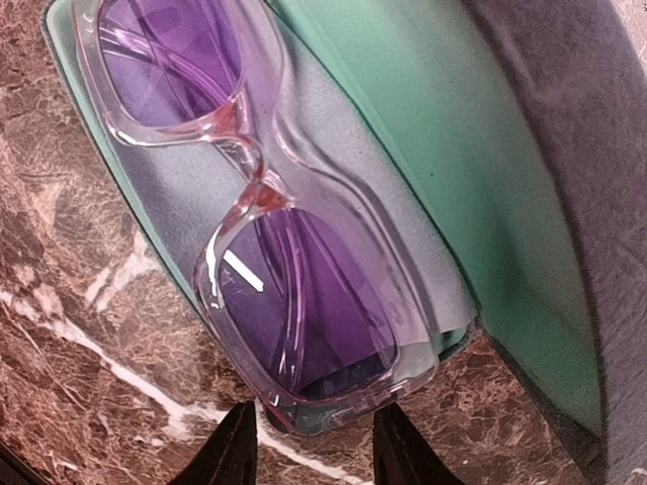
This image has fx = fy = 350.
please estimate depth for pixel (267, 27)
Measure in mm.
71 mm
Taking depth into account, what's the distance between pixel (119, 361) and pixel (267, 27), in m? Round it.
0.11 m
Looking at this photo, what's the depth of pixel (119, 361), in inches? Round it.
4 in
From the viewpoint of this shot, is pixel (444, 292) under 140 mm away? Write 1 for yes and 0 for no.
1
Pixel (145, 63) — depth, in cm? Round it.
8 cm
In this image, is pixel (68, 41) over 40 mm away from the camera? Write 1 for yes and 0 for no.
1
